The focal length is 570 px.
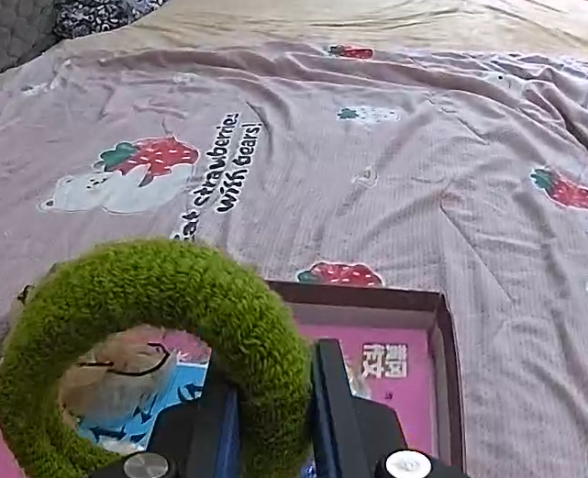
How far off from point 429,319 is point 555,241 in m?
0.157

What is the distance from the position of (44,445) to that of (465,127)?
60.9 cm

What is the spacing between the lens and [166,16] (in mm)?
1234

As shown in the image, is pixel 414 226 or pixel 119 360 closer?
pixel 119 360

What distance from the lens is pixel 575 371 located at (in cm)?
34.6

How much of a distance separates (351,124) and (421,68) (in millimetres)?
193

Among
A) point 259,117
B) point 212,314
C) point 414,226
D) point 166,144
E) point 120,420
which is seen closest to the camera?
point 212,314

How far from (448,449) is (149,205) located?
36.5 centimetres

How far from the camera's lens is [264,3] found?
4.238 feet

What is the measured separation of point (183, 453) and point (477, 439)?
0.918 feet

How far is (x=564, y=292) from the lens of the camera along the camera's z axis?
0.408 meters

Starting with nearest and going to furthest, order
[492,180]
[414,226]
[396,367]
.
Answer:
[396,367] < [414,226] < [492,180]

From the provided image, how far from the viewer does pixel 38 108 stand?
74.1cm

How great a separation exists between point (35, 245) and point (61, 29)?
923 millimetres

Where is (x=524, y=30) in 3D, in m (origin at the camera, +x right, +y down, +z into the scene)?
(0.492, -0.436, 1.068)

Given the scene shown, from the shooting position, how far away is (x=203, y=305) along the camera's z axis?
9.9 centimetres

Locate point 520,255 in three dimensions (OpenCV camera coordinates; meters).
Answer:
(0.193, 0.015, 0.453)

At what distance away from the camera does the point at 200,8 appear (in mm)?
1283

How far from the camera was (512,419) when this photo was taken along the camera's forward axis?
324 millimetres

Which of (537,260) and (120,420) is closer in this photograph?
(120,420)

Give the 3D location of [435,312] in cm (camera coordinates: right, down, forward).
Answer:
(9.9, 5.2, 38.5)

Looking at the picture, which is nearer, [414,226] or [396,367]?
[396,367]

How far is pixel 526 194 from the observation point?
20.34 inches
